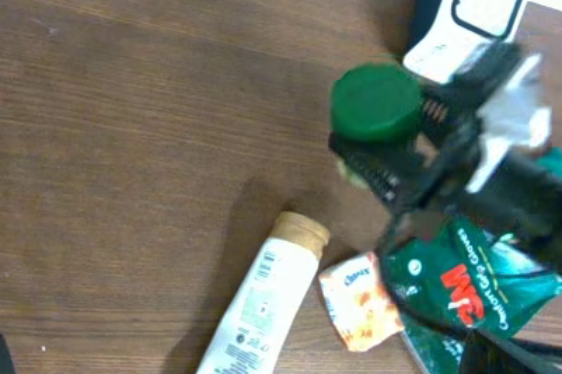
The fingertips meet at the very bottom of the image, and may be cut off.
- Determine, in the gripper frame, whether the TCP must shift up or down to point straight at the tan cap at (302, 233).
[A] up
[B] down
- [B] down
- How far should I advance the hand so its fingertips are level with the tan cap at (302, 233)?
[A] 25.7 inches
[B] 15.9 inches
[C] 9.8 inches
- [C] 9.8 inches
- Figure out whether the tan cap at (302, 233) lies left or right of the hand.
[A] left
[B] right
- [B] right
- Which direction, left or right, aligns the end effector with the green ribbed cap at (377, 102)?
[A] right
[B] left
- [A] right
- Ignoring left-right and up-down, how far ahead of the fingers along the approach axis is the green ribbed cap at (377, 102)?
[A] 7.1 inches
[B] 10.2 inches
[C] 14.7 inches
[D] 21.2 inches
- [B] 10.2 inches
